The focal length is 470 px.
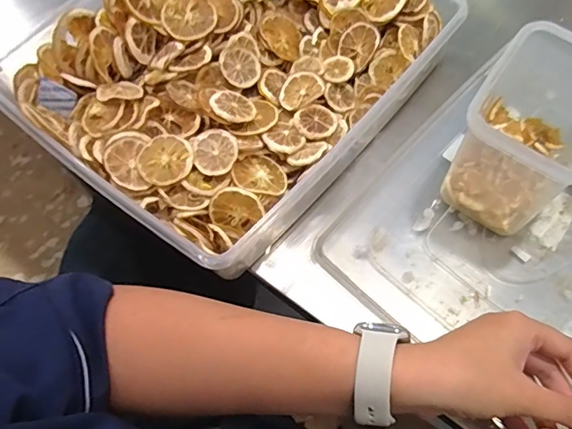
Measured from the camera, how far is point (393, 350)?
27.9 centimetres

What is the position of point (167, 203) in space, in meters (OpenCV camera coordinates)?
(-0.093, -0.007, 0.406)

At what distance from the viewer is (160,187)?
1.311 feet

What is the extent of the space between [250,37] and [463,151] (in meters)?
0.223

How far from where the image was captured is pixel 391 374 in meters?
0.270

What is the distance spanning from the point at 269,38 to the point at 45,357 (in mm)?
338

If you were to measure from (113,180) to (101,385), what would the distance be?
0.167 metres

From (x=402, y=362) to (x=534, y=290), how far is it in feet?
0.600

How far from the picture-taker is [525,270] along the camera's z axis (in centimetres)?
39.1

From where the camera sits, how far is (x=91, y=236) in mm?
593

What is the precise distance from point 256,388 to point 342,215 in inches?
7.25

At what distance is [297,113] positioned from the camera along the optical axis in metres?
0.444

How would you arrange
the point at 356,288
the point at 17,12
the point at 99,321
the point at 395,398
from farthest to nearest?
1. the point at 17,12
2. the point at 356,288
3. the point at 99,321
4. the point at 395,398

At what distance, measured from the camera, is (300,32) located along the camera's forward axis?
49.0cm

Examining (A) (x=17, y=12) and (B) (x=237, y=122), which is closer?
(B) (x=237, y=122)

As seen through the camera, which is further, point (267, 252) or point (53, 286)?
point (267, 252)

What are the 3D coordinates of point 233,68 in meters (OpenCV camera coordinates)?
(-0.044, -0.132, 0.456)

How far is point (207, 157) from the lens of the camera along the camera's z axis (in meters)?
0.407

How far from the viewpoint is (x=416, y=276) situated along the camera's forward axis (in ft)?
1.303

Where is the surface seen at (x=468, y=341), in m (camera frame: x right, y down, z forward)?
(0.115, 0.080, 0.279)

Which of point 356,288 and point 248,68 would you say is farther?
point 248,68

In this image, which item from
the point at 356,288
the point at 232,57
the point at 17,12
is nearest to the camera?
the point at 356,288

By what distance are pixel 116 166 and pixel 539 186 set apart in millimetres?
353
